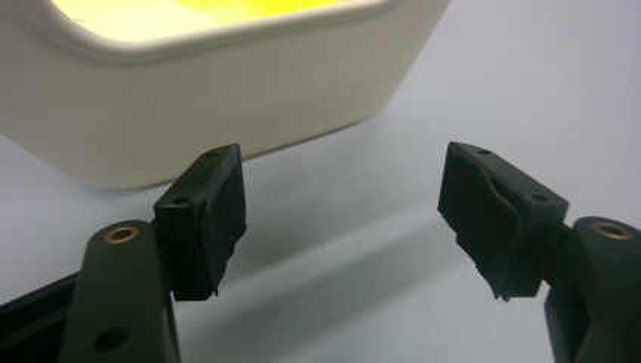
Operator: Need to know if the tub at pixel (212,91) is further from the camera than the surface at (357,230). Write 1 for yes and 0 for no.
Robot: 0
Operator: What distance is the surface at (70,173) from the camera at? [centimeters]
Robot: 12.2 cm
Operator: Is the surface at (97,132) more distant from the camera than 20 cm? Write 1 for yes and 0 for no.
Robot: 0
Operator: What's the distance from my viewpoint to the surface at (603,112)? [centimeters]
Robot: 22.0 cm
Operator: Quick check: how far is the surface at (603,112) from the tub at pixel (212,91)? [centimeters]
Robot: 25.4 cm
